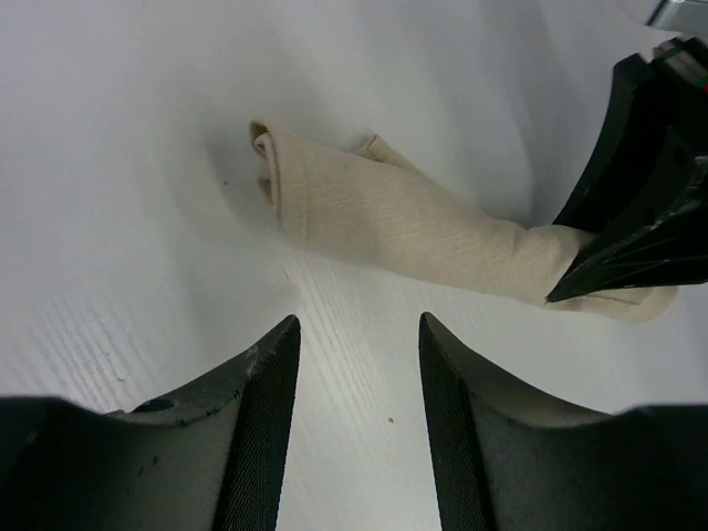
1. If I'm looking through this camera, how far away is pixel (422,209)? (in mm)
around 206 mm
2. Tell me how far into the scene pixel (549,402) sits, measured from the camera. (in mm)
around 76 mm
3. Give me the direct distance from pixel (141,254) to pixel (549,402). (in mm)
around 174 mm
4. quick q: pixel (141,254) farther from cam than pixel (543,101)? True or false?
false
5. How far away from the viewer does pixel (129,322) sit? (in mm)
around 187 mm
